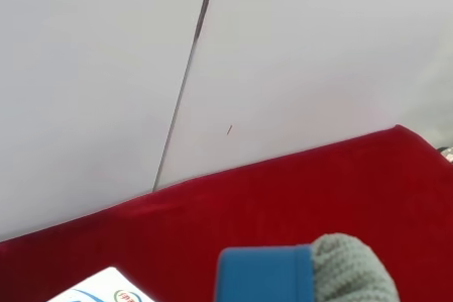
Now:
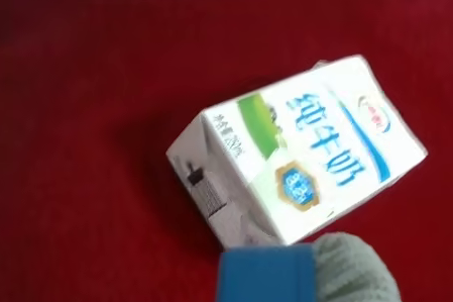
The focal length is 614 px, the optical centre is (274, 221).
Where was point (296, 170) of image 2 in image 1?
out of view
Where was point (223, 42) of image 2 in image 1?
[28, 284]
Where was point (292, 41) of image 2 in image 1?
[84, 267]
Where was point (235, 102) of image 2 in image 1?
out of view
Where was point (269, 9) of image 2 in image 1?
[65, 251]
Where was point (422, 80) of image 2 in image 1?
[197, 260]
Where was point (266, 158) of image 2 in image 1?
out of view
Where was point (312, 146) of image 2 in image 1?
out of view
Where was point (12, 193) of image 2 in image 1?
out of view
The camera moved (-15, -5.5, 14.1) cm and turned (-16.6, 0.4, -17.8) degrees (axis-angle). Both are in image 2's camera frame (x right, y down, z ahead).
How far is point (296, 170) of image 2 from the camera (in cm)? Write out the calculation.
In image 1: out of view, so can't triangulate
Depth ≈ 25.5 cm
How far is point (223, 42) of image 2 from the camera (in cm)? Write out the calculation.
In image 1: (28, 284)
Lens distortion: small
Corrected for the turn = (28, 284) rotated by (16.6, -0.4, 17.8) degrees = (36, 25)
Shift in x = 36 − 223 = -187 px
Pixels from centre = 36 − 274 = -238 px
Depth = (focal length × move right − pixels from centre × move ahead) ÷ shift = (614 × (-15) − (-238) × 14.1) ÷ (-187) = (-9210 − (-3355.8)) ÷ (-187) = -5854.2 ÷ (-187) = 31.3 cm
